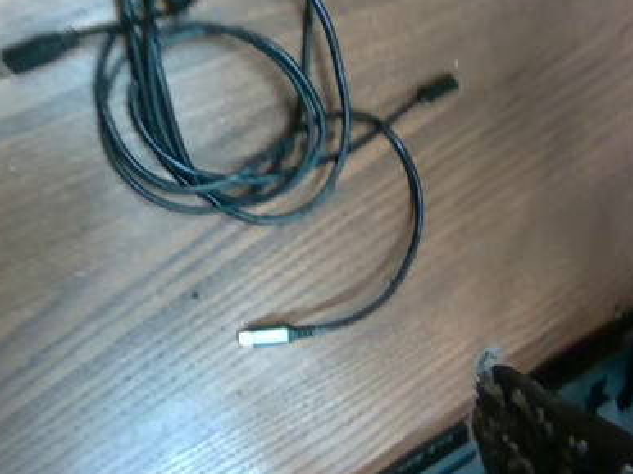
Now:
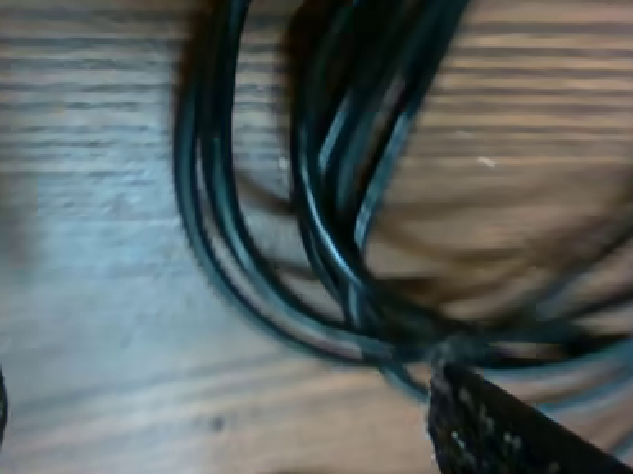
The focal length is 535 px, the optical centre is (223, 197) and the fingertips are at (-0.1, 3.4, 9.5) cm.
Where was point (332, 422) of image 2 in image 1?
[254, 277]
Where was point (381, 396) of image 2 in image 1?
[264, 249]
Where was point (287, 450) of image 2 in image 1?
[243, 305]
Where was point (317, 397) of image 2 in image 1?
[235, 262]
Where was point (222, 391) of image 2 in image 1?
[186, 270]
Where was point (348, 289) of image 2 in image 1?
[193, 179]
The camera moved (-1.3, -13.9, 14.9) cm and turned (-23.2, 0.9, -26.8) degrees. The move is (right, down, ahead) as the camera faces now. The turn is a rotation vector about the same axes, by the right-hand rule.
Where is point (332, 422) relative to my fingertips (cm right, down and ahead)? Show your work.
Match in image 1: (254, 277)
Lens distortion: small
Without the rotation = (254, 277) rotated by (23.2, -0.9, 26.8) degrees = (257, 69)
Parallax in y = 69 - 422 = -353 px
Pixels from centre = 69 - 197 = -128 px
Depth = (focal length * move down - pixels from centre * move ahead) / parallax = (535 * (-13.9) - (-128) * 14.9) / (-353) = (-7436.5 - (-1907.2)) / (-353) = -5529.3 / (-353) = 15.7 cm
Right of the camera = (x - centre x) * depth / focal length = (332 - 223) * 15.7 / 535 = 3.2 cm
Down from the camera = (y - centre y) * depth / focal length = (422 - 197) * 15.7 / 535 = 6.6 cm
Offset = (right, down, depth) - fingertips = (3.2, 6.6, 15.7) - (-0.1, 3.4, 9.5) = (3.3, 3.2, 6.2) cm
Between the fingers? no
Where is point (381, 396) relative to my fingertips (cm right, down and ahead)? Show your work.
Match in image 1: (264, 249)
Lens distortion: small
Without the rotation = (264, 249) rotated by (23.2, -0.9, 26.8) degrees = (280, 47)
Parallax in y = 47 - 396 = -349 px
Pixels from centre = 47 - 197 = -150 px
Depth = (focal length * move down - pixels from centre * move ahead) / parallax = (535 * (-13.9) - (-150) * 14.9) / (-349) = (-7436.5 - (-2235)) / (-349) = -5201.5 / (-349) = 14.9 cm
Right of the camera = (x - centre x) * depth / focal length = (381 - 223) * 14.9 / 535 = 4.4 cm
Down from the camera = (y - centre y) * depth / focal length = (396 - 197) * 14.9 / 535 = 5.5 cm
Offset = (right, down, depth) - fingertips = (4.4, 5.5, 14.9) - (-0.1, 3.4, 9.5) = (4.5, 2.1, 5.4) cm
Between the fingers? no
